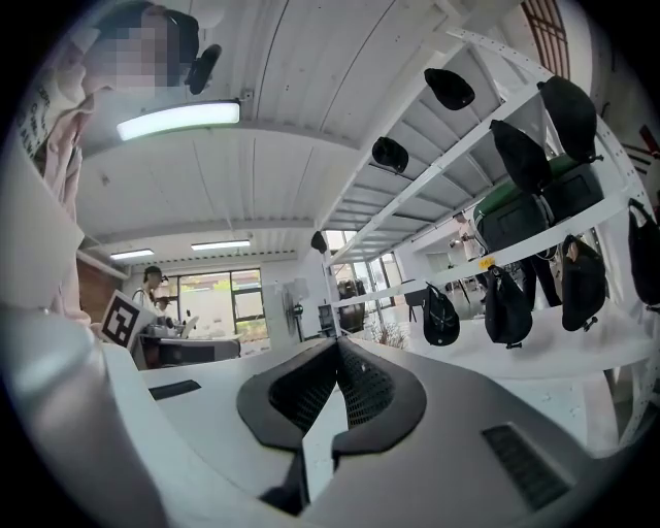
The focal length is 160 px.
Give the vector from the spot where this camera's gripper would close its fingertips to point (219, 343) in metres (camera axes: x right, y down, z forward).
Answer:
(-0.147, 0.055, 0.058)

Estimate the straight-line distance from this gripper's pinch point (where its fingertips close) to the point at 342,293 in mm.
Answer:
5078

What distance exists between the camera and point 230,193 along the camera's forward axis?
1998 mm

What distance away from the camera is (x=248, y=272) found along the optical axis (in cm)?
418.8

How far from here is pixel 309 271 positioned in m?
4.72

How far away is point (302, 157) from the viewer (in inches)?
70.65

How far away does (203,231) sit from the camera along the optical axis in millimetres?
2355

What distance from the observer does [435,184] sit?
638mm

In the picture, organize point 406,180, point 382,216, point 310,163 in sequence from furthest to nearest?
point 310,163
point 406,180
point 382,216

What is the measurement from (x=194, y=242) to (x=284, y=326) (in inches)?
116.54

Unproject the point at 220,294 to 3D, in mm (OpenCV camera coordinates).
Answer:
(-3177, 884, 3696)

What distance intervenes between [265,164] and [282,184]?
1.426 ft

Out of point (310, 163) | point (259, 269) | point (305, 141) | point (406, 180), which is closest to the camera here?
point (406, 180)

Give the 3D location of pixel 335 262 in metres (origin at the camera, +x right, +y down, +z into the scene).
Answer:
(0.007, -0.001, 1.550)

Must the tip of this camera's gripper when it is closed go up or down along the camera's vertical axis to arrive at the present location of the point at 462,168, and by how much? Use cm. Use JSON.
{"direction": "up", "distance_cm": 49.5}

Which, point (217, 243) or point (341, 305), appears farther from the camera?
point (217, 243)

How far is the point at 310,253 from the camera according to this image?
4.96 metres

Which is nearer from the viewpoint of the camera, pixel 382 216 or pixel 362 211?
pixel 382 216

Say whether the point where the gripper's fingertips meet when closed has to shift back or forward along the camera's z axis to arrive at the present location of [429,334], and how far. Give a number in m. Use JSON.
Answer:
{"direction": "forward", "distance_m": 0.439}

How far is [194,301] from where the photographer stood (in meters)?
3.32

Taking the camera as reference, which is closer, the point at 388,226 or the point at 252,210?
the point at 388,226

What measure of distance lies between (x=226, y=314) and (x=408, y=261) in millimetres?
6396

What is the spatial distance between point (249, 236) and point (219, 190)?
4.956 feet

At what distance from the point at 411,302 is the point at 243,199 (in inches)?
123.78

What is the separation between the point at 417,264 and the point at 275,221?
5.45 m

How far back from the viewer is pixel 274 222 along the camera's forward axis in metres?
2.95

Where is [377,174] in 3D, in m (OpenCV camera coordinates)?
(0.328, -0.671, 1.076)
